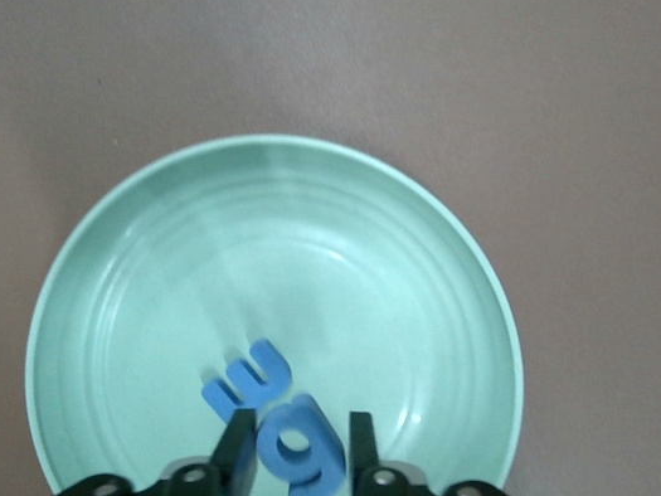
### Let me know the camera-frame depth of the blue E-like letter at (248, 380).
0.208m

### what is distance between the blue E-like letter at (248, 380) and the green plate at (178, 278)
0.054m

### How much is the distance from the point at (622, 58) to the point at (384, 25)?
0.103m

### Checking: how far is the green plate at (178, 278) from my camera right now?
0.214m

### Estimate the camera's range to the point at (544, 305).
0.212m

